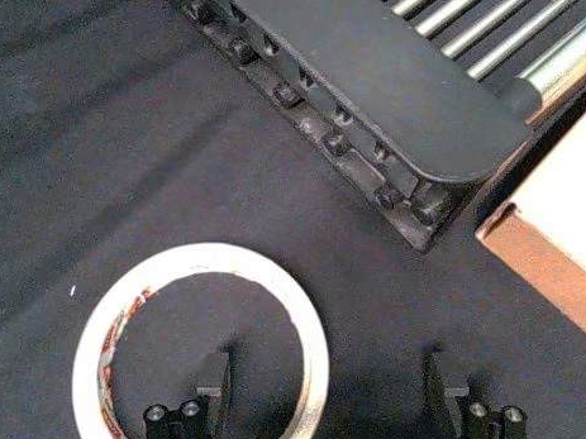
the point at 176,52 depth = 24.5 centimeters
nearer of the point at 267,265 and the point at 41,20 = the point at 267,265
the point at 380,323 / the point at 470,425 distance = 5.4 centimeters
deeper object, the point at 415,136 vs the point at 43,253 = the point at 43,253
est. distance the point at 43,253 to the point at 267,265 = 9.5 centimeters
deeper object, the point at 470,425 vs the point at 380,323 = the point at 380,323
